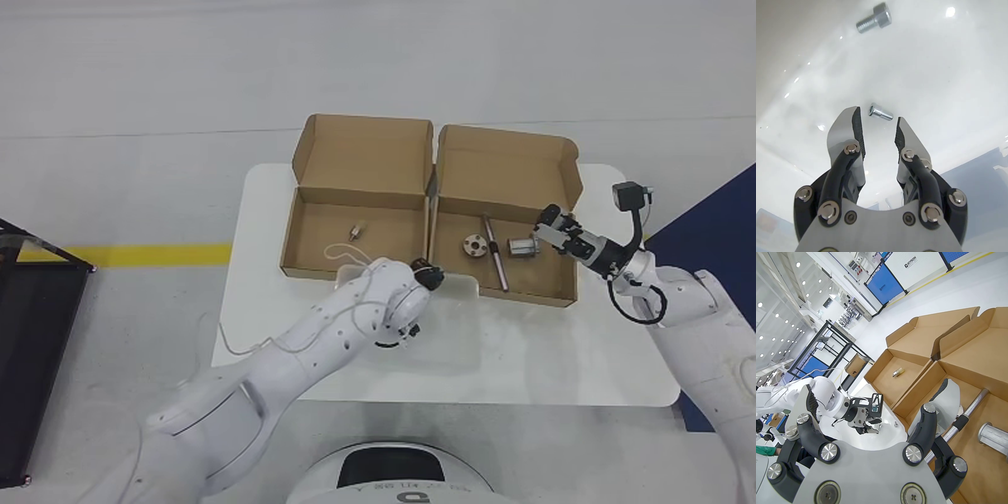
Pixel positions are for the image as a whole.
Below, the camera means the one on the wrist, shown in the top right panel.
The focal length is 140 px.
Q1. Report the point-to-point distance between pixel (x=796, y=184) and the small bolt at (x=880, y=114). Give it in m. Round it.
A1. 0.18 metres

Q2. How far is pixel (x=796, y=184) from me, looking through this camera, in m? Round it.
A2. 0.21 metres

Q3. Pixel (x=798, y=158) vs pixel (x=824, y=126): is the first one nearer the camera? (yes/no)
A3. no

Q4. Is pixel (x=940, y=127) nearer the camera than the small bolt at (x=880, y=114), or is it the reverse?
A4. the small bolt at (x=880, y=114)

Q5. Is pixel (x=956, y=121) more remote from the camera than pixel (x=808, y=180)? (yes/no)
A5. no

